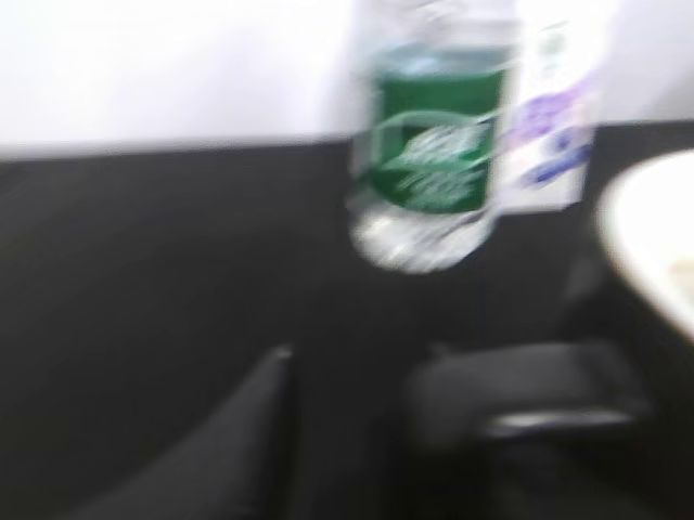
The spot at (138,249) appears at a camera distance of 22.9 centimeters.
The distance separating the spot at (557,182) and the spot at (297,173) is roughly 13.3 centimeters.
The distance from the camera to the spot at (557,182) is 25.0 centimeters.
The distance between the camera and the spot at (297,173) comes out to 29.3 centimeters.
